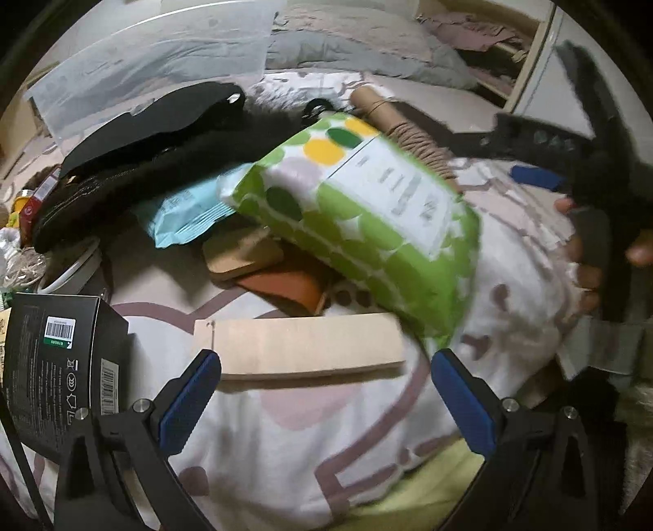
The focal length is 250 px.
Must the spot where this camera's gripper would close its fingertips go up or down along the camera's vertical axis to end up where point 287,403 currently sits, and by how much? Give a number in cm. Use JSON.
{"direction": "down", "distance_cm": 3.8}

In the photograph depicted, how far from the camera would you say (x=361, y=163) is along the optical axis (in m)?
0.145

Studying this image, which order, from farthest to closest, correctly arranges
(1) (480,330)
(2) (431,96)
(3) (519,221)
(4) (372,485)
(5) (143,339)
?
(2) (431,96), (3) (519,221), (1) (480,330), (5) (143,339), (4) (372,485)

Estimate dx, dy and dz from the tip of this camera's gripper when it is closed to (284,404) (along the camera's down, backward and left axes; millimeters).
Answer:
(38, -3, 23)

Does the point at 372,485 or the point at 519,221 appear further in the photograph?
the point at 519,221

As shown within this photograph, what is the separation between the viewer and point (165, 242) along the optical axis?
0.135 m

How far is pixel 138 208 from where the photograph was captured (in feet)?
0.502

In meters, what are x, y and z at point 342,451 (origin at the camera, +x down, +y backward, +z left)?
(0.101, -0.123, -0.011)

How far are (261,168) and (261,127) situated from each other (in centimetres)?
9.2

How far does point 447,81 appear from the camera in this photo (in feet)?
2.270

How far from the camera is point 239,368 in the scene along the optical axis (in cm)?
13.2

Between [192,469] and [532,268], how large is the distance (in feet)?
1.169

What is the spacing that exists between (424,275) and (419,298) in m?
0.015

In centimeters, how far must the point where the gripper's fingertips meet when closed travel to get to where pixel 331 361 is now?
1.8

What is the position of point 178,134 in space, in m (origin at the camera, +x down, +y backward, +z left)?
(-0.116, -0.152, 0.116)

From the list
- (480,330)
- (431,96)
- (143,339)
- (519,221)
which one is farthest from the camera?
(431,96)

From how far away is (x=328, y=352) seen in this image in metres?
0.145

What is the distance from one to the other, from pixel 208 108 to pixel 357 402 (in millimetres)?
250

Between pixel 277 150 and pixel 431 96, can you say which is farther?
pixel 431 96

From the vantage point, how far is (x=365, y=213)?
0.132 metres

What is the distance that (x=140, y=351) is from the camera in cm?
13.4

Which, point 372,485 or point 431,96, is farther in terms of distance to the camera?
point 431,96

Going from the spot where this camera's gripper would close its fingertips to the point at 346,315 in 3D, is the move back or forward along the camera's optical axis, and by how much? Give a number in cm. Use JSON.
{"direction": "forward", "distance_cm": 2.6}

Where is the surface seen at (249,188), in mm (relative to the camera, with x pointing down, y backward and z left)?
(-55, -139, 44)

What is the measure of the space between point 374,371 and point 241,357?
0.082 m

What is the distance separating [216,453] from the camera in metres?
0.109

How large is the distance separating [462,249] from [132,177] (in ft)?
0.779
